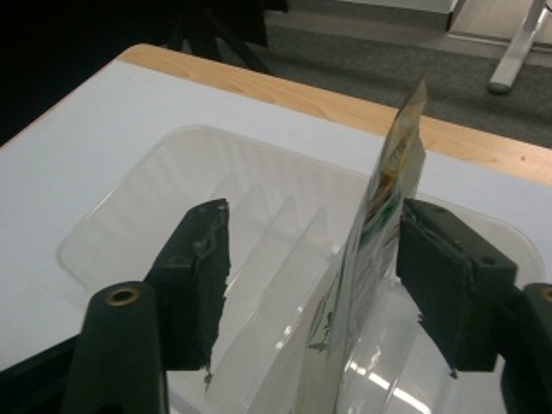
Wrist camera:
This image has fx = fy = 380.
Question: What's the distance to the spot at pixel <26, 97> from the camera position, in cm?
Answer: about 87.7cm

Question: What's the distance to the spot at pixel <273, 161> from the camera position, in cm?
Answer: about 24.6cm

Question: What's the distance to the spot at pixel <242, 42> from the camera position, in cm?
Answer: about 140.6cm

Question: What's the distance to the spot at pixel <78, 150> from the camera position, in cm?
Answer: about 41.9cm

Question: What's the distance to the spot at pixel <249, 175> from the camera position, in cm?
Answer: about 27.0cm

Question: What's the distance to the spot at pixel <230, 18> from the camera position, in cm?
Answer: about 141.1cm

